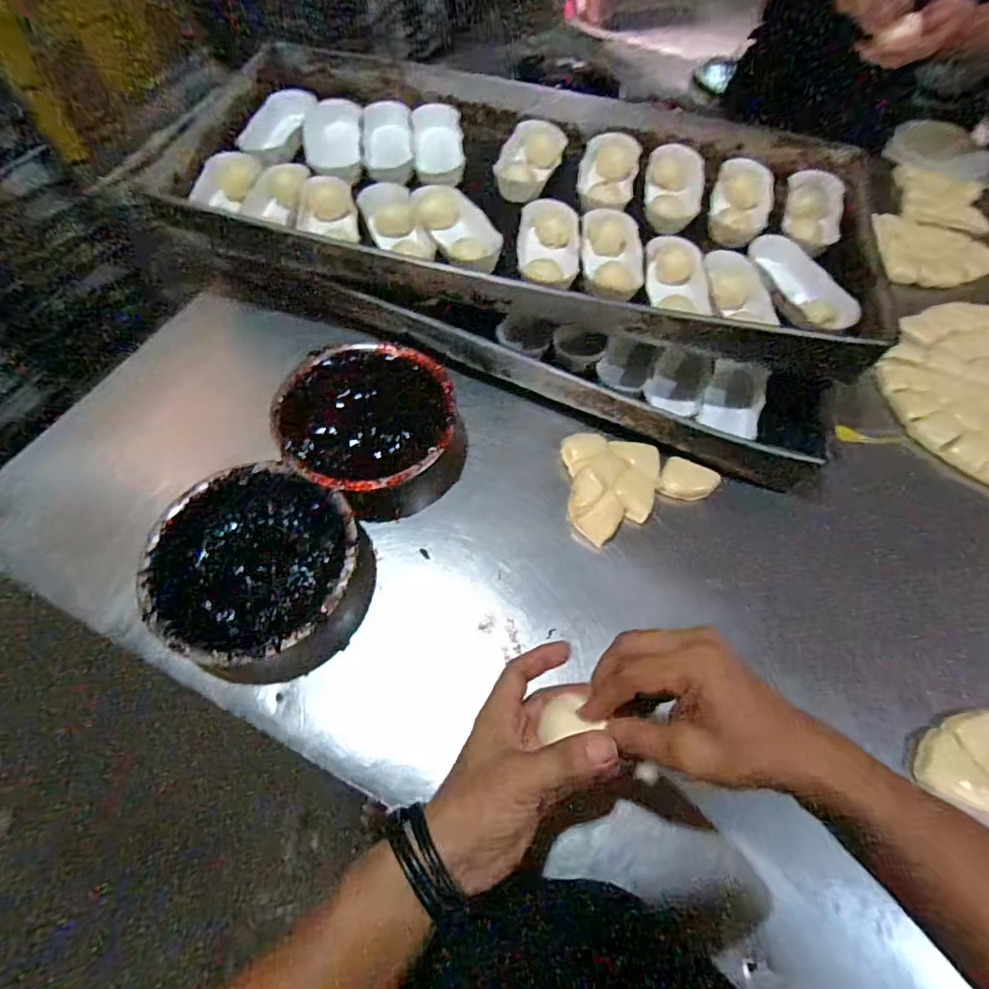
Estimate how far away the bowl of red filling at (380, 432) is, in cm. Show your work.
Edges: (272, 432), (466, 432)
Actual size ≈ 21.2 cm
Apparent size = 466 - 272 = 194 px
Focal length ≈ 530 px
Depth = focal length * actual size / apparent size = 530 * 21.2 / 194 = 57.9 cm
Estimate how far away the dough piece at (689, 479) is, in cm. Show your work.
Edges: (662, 467), (718, 486)
Actual size ≈ 6.6 cm
Apparent size = sqrt((718 - 662)^2 + (486 - 467)^2) = 59 px
Depth = focal length * actual size / apparent size = 530 * 6.6 / 59 = 59.3 cm
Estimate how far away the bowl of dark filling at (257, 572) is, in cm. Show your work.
Edges: (137, 572), (377, 572)
Actual size ≈ 22.6 cm
Apparent size = 377 - 137 = 240 px
Depth = focal length * actual size / apparent size = 530 * 22.6 / 240 = 49.9 cm
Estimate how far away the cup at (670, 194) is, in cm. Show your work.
Edges: (678, 143), (670, 234)
Actual size ≈ 12.1 cm
Apparent size = sqrt((678 - 670)^2 + (234 - 143)^2) = 91 px
Depth = focal length * actual size / apparent size = 530 * 12.1 / 91 = 70.5 cm
